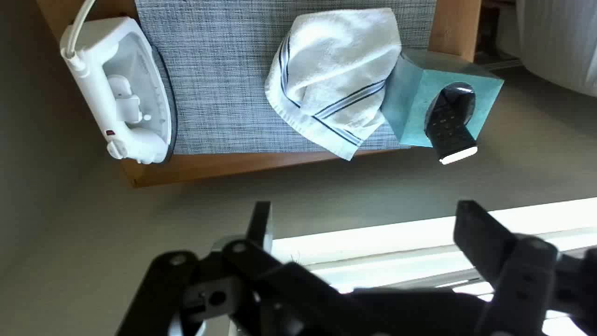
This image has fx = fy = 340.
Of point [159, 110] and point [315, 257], point [315, 257] is higher.
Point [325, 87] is 3.3 cm above the table.
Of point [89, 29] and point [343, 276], point [343, 276] is higher.
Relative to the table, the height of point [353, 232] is 11.3 cm.
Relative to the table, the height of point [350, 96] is 3.4 cm.
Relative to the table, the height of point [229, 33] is 0.0 cm.
